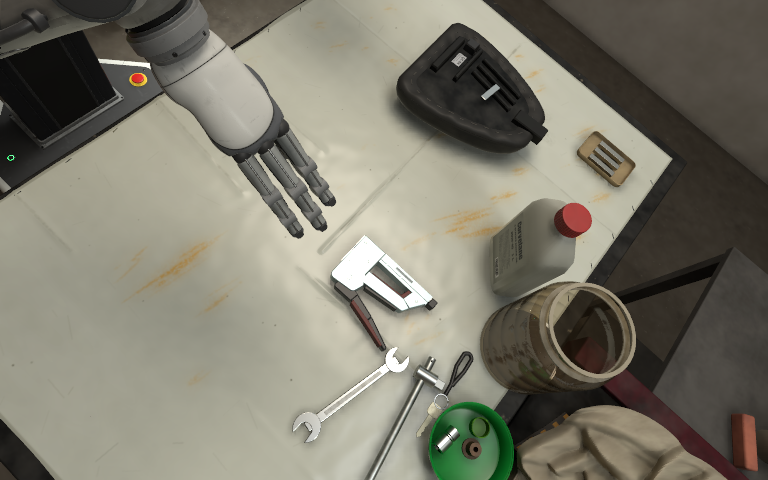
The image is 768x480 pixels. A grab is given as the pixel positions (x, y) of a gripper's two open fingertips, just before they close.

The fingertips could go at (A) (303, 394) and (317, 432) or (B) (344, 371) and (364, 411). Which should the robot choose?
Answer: B

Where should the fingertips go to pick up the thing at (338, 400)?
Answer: [[345, 381], [360, 403]]

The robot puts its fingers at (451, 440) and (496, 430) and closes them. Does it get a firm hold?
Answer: No

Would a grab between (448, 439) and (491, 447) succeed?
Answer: Yes

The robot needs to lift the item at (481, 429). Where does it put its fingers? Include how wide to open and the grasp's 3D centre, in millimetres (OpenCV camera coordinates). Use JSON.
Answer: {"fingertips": [[459, 430], [488, 445]], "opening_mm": 50, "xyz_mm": [137, 302, 714]}

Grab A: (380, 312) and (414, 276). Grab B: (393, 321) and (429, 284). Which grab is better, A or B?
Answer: A

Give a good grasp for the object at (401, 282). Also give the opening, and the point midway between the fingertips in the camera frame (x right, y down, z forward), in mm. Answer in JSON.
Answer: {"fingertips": [[367, 303], [403, 266]], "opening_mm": 88, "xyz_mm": [3, 74, 771]}

